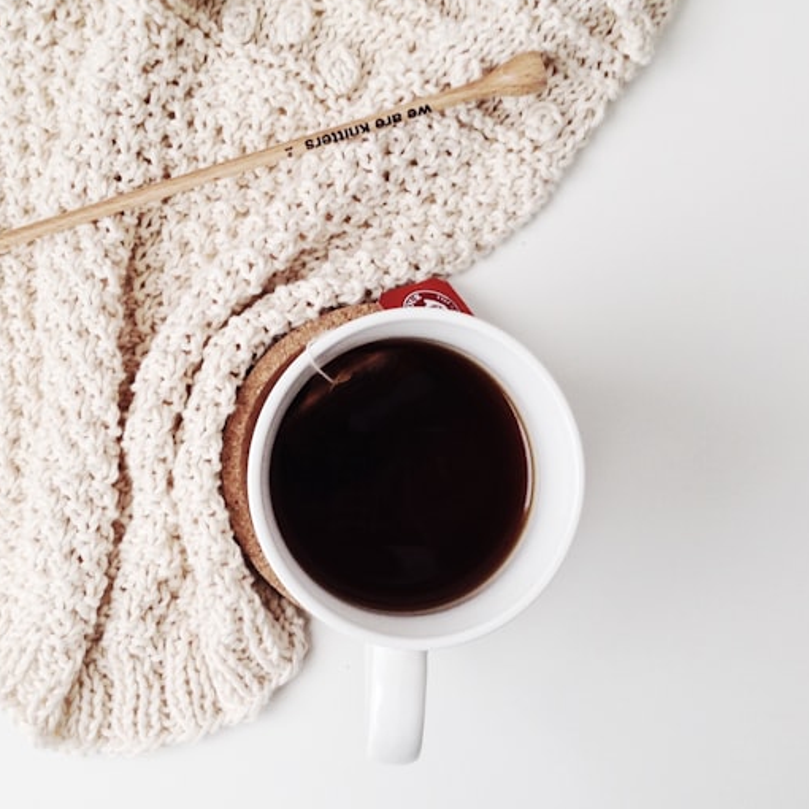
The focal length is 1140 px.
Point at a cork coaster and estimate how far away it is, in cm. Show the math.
Pixel: (246, 427)
Edge pixels: (237, 541), (332, 310)
Span in pixels = √((332 − 237)² + (541 − 310)²) = 250 px
Physical span ≈ 7.3 cm
Depth = focal length × physical span / span in pixels = 1140 × 7.3 / 250 = 33.3 cm
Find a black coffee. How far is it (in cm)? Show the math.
Pixel: (400, 476)
Edge pixels: (394, 609), (410, 340)
Span in pixels = √((410 − 394)² + (609 − 340)²) = 269 px
Physical span ≈ 7.2 cm
Depth = focal length × physical span / span in pixels = 1140 × 7.2 / 269 = 30.5 cm
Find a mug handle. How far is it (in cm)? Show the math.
Pixel: (397, 703)
Edge pixels: (395, 763), (398, 649)
Span in pixels = √((398 − 395)² + (763 − 649)²) = 114 px
Physical span ≈ 2.9 cm
Depth = focal length × physical span / span in pixels = 1140 × 2.9 / 114 = 29.0 cm
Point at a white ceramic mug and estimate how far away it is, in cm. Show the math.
Pixel: (486, 600)
Edge pixels: (384, 759), (470, 318)
Span in pixels = √((470 − 384)² + (759 − 318)²) = 449 px
Physical span ≈ 11.2 cm
Depth = focal length × physical span / span in pixels = 1140 × 11.2 / 449 = 28.4 cm
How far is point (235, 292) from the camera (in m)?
0.339
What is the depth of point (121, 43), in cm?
34.0
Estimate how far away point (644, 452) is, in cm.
35.9
